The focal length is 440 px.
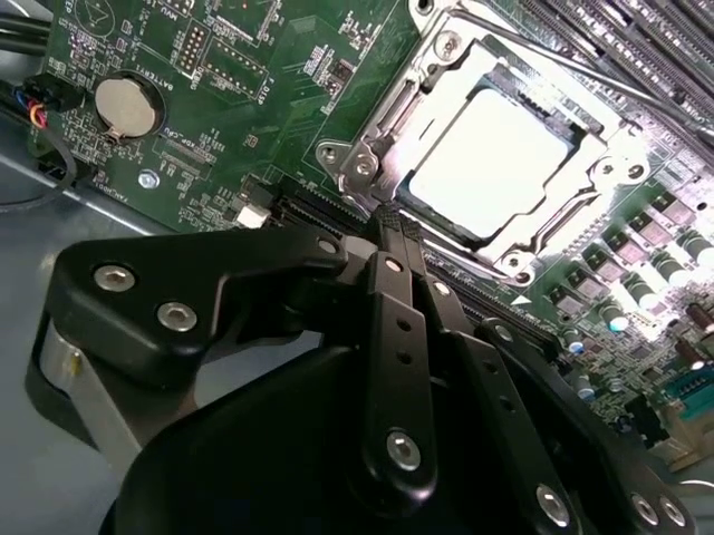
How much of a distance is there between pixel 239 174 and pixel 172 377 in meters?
0.11

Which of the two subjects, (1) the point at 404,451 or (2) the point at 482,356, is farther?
(2) the point at 482,356

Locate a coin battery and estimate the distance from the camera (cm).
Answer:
[122, 103], 14.7 cm

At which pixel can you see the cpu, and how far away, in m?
(491, 163), 0.149 m

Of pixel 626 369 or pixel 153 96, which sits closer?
pixel 153 96

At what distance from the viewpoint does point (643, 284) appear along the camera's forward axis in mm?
179

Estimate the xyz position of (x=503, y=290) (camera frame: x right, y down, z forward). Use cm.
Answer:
(6.3, 1.1, 18.8)

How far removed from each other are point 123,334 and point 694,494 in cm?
23.4

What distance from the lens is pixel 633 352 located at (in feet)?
0.67

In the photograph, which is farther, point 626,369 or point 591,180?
point 626,369

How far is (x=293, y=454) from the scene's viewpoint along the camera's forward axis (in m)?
0.06

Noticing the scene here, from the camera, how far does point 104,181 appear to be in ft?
0.56

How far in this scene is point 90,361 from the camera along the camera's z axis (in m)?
0.07

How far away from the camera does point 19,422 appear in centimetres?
23.8

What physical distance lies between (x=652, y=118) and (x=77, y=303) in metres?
0.17

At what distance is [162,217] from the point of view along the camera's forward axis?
0.580 feet

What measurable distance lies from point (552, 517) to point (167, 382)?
0.06m

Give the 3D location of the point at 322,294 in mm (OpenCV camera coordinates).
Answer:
(-8, 7, 107)

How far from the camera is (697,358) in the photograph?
0.19m
